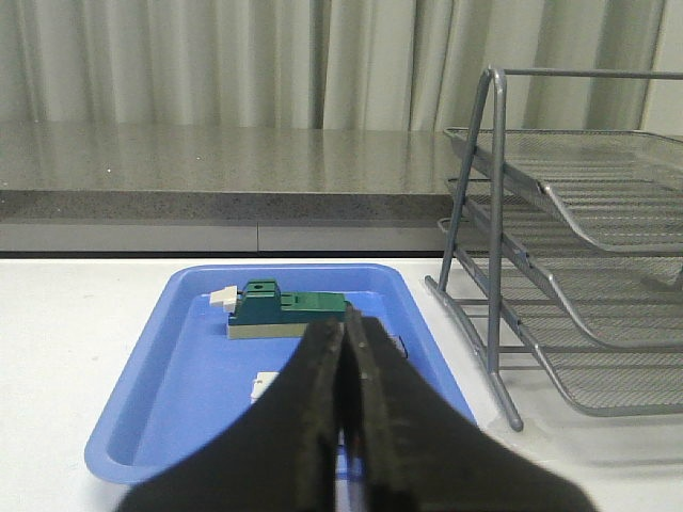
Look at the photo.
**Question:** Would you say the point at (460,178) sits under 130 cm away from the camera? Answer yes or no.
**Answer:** yes

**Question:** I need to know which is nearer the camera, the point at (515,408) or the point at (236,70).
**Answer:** point at (515,408)

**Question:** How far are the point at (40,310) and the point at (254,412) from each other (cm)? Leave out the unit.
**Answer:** 58.4

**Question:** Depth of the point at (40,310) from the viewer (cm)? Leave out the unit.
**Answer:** 56.8

